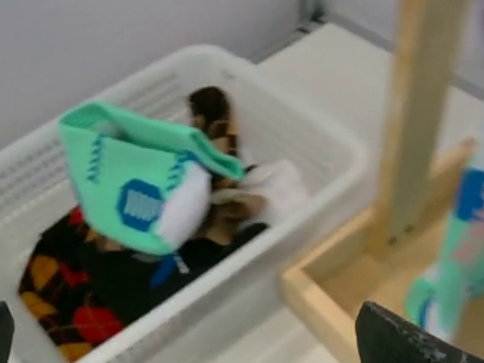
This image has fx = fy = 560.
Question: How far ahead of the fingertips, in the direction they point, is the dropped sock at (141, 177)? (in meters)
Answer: 0.283 m ahead.

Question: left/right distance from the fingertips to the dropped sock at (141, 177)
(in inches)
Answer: That's 1.7 in left.

